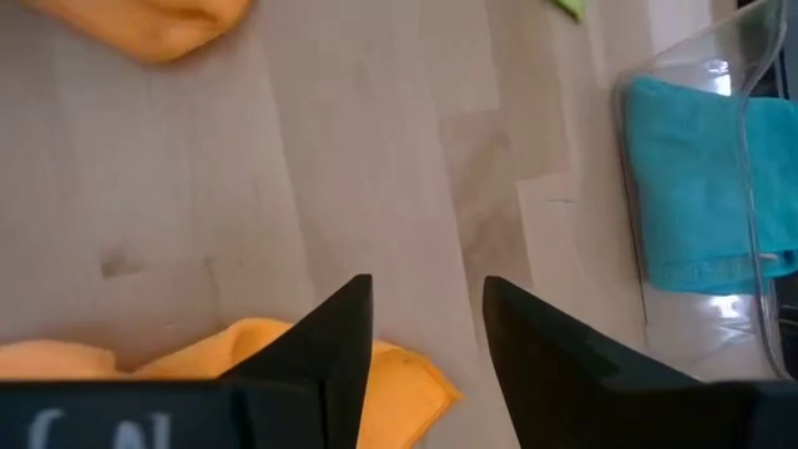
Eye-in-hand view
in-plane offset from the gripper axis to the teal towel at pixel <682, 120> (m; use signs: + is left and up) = (-0.19, 0.03)
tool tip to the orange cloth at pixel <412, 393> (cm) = 15
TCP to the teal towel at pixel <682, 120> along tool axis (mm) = 191
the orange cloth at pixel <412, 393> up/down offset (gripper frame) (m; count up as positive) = -0.12
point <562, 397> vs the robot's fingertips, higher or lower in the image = lower
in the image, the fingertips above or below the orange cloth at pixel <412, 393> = above
